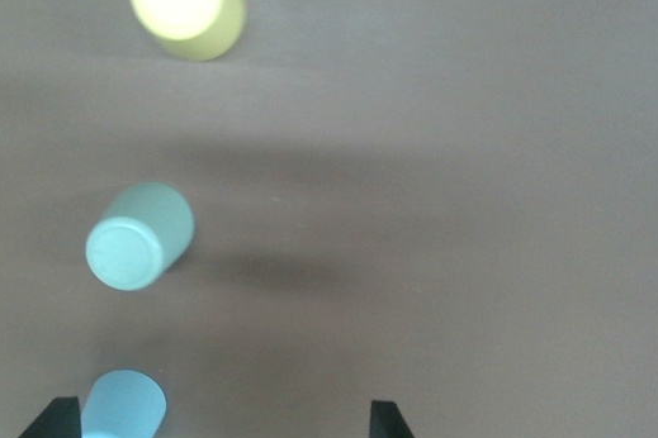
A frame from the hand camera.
### which direction should the robot hand go, and how much, to face the light blue cup located at (146, 228) straight on
69 millimeters left, then 42 millimeters up

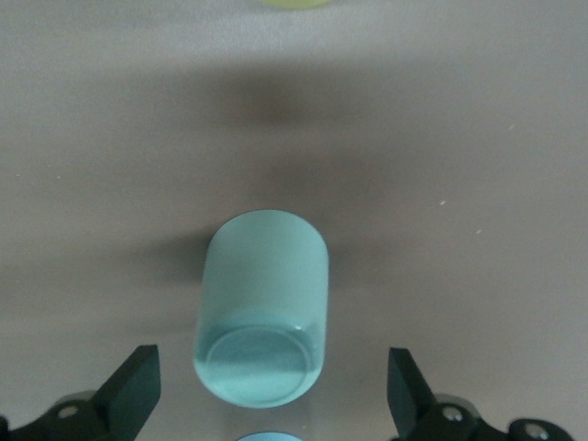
### which direction should the robot hand go, and how much, to face the pale mint-green plastic cup located at (259, 350) straight on
7 millimeters left, then 6 millimeters up

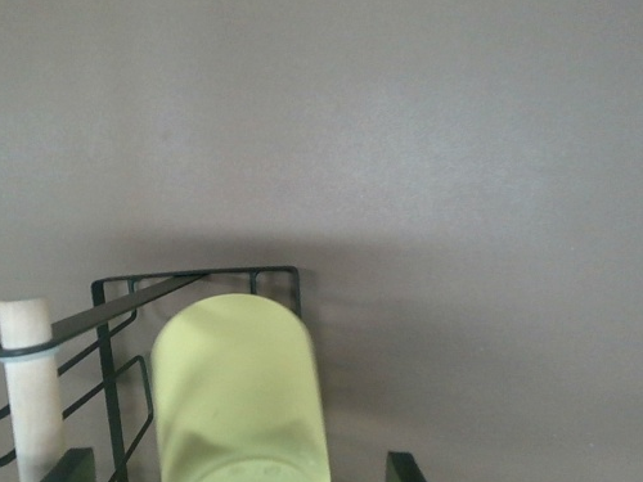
### which direction should the robot hand go, and how much, to face the yellow cup straight on
2 millimeters left, then 13 millimeters up

